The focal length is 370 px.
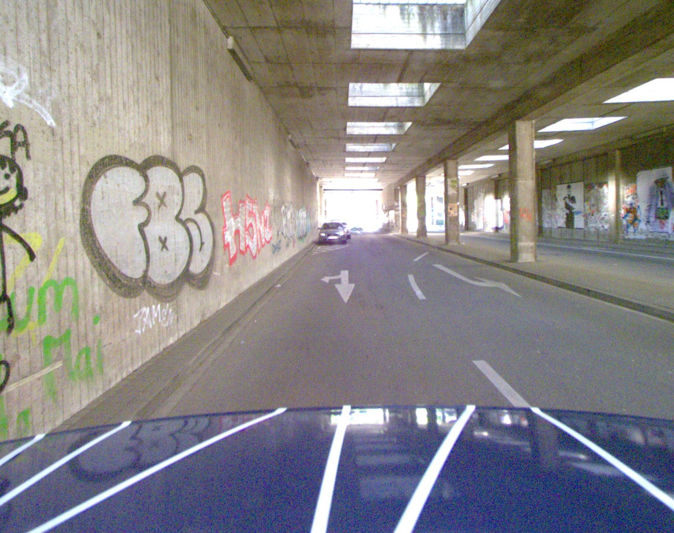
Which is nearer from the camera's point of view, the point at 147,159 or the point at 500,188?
the point at 147,159

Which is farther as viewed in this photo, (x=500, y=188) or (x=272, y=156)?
(x=500, y=188)

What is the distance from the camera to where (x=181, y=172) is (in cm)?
475

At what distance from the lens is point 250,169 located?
8262mm

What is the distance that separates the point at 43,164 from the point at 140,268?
1.46 metres

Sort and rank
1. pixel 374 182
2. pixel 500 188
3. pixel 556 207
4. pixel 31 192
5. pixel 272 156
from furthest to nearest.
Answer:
pixel 374 182 → pixel 500 188 → pixel 556 207 → pixel 272 156 → pixel 31 192

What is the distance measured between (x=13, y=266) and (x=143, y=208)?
1.61 m

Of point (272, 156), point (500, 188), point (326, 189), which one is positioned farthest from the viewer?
point (326, 189)

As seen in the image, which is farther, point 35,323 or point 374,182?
point 374,182

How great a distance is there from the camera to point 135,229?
12.4ft

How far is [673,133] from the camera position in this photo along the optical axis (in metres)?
13.6

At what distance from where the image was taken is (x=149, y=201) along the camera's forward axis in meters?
4.03

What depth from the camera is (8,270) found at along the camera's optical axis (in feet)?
7.97

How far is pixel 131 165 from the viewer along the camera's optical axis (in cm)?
368

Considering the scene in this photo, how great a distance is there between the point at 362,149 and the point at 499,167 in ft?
40.2

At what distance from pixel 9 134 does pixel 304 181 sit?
18084 millimetres

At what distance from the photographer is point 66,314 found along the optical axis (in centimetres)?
292

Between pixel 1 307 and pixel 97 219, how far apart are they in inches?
41.4

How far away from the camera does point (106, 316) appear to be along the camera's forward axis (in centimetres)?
339

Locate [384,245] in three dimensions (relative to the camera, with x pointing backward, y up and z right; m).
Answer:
(-20.63, 1.21, 2.72)

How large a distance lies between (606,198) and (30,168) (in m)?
22.4

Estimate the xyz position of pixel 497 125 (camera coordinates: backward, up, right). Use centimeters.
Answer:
(-1113, 449, 513)

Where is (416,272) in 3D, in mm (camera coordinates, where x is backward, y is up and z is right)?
(-10923, -139, 2386)
